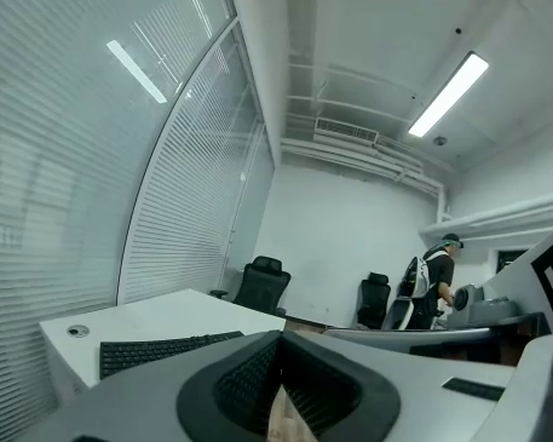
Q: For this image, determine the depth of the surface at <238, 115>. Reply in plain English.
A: Roughly 1.28 m.
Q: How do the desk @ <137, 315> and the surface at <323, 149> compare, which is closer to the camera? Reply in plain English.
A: The desk @ <137, 315> is closer.
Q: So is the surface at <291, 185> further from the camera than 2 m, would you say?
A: Yes.
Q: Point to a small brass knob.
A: I can't answer that: there isn't a small brass knob in the photo.
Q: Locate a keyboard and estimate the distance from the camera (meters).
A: <163, 351>, 0.35 m
